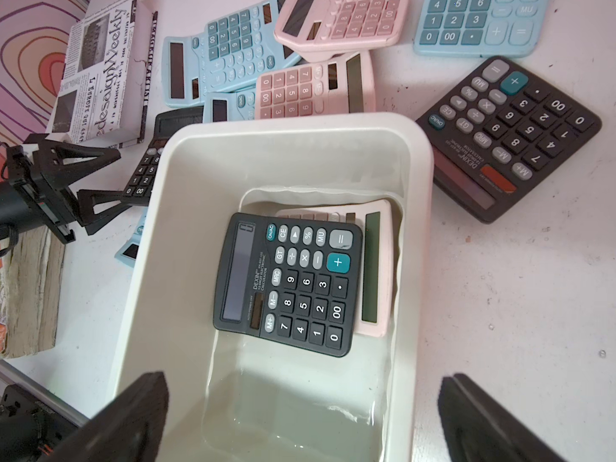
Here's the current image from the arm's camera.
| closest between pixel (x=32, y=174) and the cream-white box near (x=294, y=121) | the cream-white box near (x=294, y=121) |
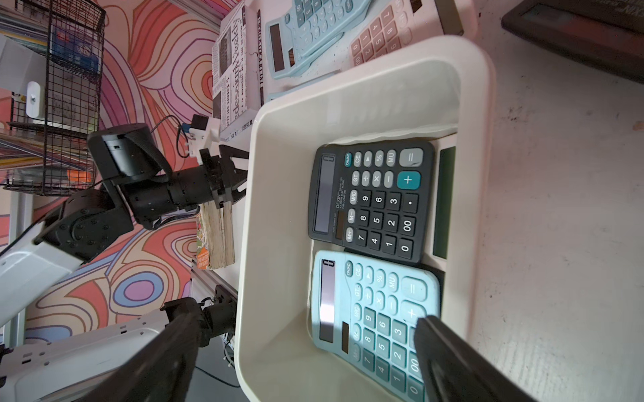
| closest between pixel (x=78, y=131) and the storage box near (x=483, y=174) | the storage box near (x=483, y=174) |
